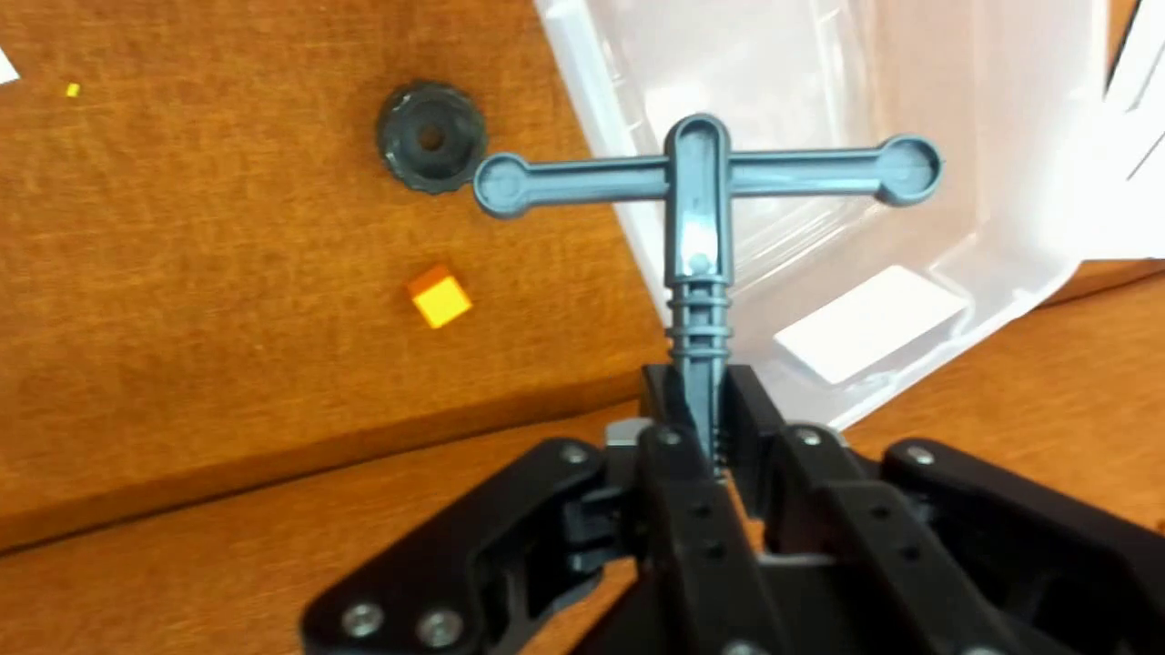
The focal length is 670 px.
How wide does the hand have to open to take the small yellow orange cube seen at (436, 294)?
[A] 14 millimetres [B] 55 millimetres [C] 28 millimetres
C
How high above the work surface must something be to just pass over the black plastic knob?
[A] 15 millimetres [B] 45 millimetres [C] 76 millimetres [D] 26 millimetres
D
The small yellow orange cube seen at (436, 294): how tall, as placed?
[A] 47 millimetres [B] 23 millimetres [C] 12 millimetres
B
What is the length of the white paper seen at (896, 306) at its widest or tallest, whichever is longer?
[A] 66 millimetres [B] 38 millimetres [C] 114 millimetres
C
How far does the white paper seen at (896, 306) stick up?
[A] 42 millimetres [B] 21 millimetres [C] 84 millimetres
C
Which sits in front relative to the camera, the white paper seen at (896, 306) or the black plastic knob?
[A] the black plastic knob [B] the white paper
A
